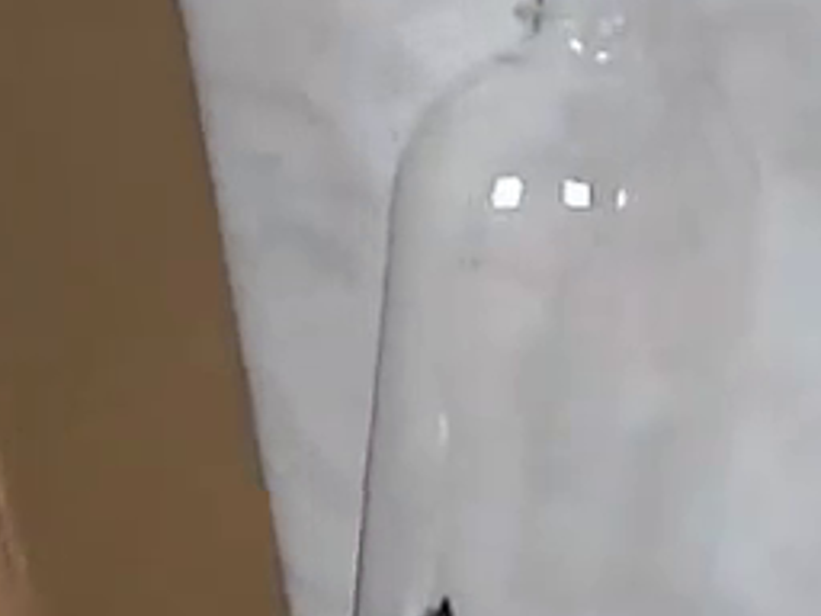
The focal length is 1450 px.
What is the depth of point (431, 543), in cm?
19.7
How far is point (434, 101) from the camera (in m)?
0.179
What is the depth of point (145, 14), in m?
0.183
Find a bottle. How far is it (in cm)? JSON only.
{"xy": [572, 200], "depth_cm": 17.6}
